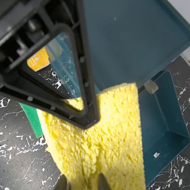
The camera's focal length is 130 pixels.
Suppose you drive the end effector forward by 3 centimetres. Would you still come up short of the yellow sponge at <103, 146>? True or false?
Answer: False
The yellow sponge at <103, 146> left of the gripper? True or false?
Answer: False
State the up/down offset of the yellow sponge at <103, 146> from the gripper's pointing line in the tool frame. A rough figure will do.
Answer: Up 2 centimetres
